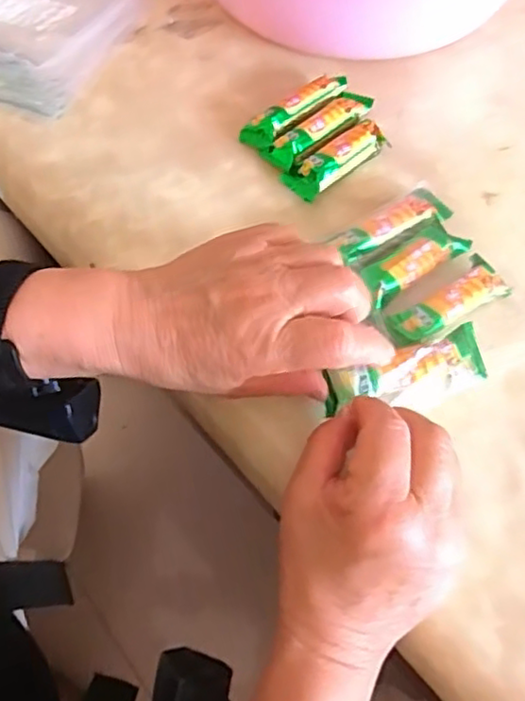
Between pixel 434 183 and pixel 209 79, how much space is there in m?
0.191

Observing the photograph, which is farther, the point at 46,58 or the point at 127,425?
the point at 127,425

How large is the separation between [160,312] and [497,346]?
0.199m

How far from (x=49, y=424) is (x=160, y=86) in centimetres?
27.1

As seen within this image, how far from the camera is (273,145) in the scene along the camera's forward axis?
0.426m

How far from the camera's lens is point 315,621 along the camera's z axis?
288 millimetres

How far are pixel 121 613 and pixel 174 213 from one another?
569mm

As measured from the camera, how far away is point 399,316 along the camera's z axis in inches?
14.48

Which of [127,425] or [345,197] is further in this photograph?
[127,425]

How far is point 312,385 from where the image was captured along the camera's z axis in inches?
13.17

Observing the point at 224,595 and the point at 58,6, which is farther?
the point at 224,595

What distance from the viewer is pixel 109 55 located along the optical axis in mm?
478

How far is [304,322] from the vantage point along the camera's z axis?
0.289 meters

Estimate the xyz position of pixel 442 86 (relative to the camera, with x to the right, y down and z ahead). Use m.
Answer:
(0.140, -0.206, 0.479)

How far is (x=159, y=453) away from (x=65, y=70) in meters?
0.523

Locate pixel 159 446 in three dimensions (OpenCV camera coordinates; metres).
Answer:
(-0.136, 0.124, 0.854)

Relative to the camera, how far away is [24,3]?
502 millimetres

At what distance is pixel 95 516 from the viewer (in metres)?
0.843

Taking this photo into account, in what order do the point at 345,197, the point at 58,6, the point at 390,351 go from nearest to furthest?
the point at 390,351
the point at 345,197
the point at 58,6

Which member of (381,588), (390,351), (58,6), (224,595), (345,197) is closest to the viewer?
(381,588)

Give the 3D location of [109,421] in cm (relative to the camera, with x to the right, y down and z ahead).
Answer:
(-20.2, 9.2, 85.0)

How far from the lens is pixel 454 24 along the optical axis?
455mm

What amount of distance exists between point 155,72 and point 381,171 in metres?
0.193
